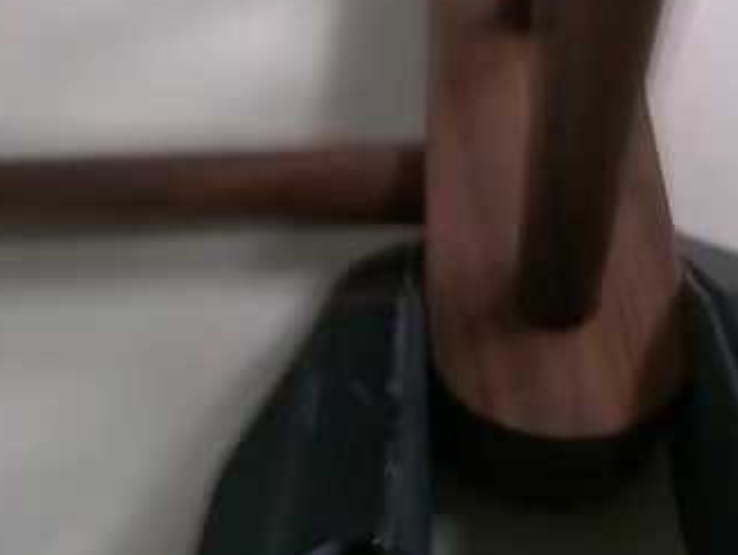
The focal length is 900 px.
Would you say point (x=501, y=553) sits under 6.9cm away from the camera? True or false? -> false
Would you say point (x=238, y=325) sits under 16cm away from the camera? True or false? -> true
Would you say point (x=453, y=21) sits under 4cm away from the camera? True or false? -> false
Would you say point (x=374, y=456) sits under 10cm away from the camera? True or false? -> true
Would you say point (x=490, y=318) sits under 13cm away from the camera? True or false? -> true
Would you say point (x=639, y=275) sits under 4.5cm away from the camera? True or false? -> false
